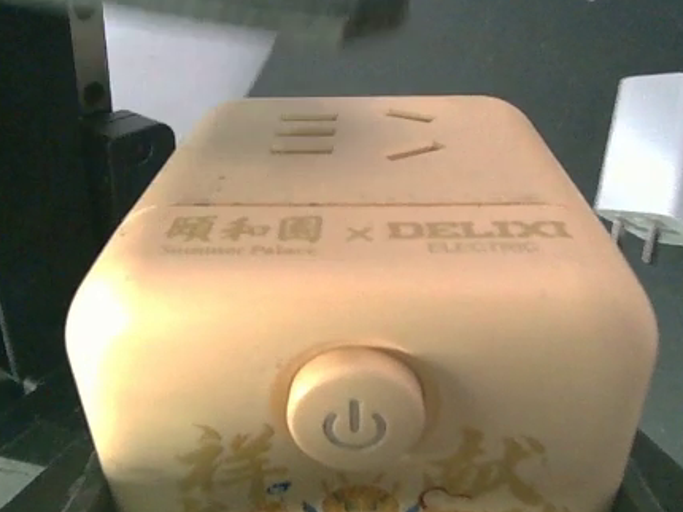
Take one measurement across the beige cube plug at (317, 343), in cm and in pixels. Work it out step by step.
Actual size: about 5.8 cm
Endpoints: (67, 343), (655, 343)
Size in the image = 655 - 67 = 588 px
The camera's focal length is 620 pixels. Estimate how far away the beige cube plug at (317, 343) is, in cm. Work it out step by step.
Distance from the camera = focal length * actual size / size in the image = 620 * 5.8 / 588 = 6.1 cm
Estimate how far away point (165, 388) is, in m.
0.062
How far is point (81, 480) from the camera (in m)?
0.068
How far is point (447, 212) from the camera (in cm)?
7.0
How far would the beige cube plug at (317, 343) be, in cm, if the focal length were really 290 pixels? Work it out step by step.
Distance from the camera = focal length * actual size / size in the image = 290 * 5.8 / 588 = 2.9 cm
